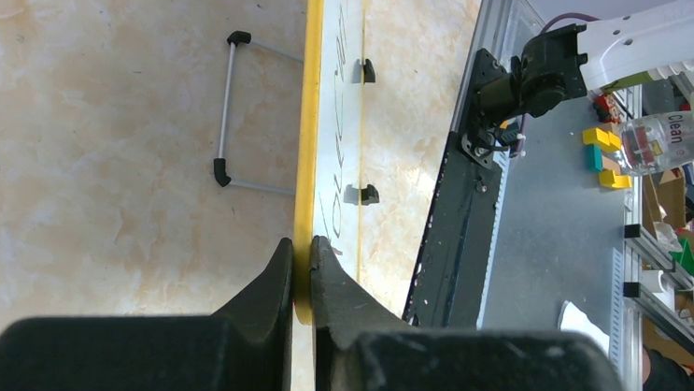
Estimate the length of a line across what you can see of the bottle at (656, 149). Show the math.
Physical size ≈ 11.3 cm
Edge pixels: (652, 115), (659, 171)
Size in pixels = √((659 − 652)² + (171 − 115)²) = 56 px
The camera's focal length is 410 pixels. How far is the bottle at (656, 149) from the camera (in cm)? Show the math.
Distance = focal length × physical size ÷ size in pixels = 410 × 11.3 ÷ 56 = 82.7 cm
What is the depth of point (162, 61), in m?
0.356
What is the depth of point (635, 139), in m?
0.819
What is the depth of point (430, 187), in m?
0.522
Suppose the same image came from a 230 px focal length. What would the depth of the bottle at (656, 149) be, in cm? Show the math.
Distance = focal length × physical size ÷ size in pixels = 230 × 11.3 ÷ 56 = 46.4 cm
